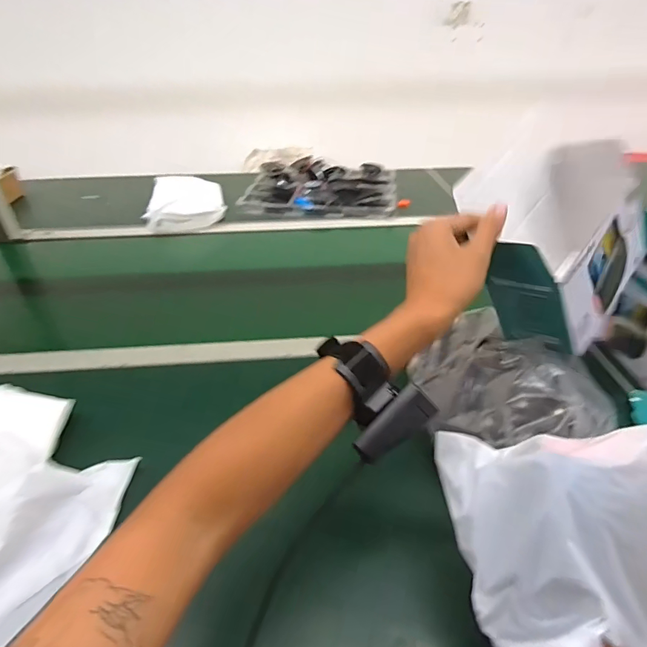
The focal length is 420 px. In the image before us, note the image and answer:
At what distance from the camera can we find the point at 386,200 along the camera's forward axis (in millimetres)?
1067

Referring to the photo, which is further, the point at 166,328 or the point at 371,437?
the point at 166,328

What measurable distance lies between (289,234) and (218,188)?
0.753 feet

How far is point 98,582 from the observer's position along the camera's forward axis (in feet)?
0.695

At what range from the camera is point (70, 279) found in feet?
3.392

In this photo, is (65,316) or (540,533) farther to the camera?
(65,316)

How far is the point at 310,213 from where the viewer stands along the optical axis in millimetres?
1038

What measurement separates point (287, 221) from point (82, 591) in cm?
92.7

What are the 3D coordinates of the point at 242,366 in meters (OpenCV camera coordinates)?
(-0.120, 0.063, 0.623)

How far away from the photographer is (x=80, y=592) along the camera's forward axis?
0.683ft

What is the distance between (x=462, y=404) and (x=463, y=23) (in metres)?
2.667

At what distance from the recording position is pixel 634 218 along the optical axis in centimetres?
46.0

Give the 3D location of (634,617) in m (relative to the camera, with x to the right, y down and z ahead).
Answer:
(0.181, 0.171, 0.246)

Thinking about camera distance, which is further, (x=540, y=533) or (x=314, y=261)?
(x=314, y=261)

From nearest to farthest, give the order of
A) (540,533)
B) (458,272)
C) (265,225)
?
1. (540,533)
2. (458,272)
3. (265,225)

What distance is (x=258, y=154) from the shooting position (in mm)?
2186

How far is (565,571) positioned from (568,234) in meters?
0.404

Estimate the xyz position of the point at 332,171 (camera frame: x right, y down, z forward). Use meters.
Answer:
(0.025, -0.431, 1.199)

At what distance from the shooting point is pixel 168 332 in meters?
1.166

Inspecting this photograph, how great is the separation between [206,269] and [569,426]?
92.9cm

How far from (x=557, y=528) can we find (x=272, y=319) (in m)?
1.025

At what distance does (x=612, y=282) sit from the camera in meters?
0.460

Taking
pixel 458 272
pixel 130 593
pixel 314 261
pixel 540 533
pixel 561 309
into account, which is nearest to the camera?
pixel 130 593
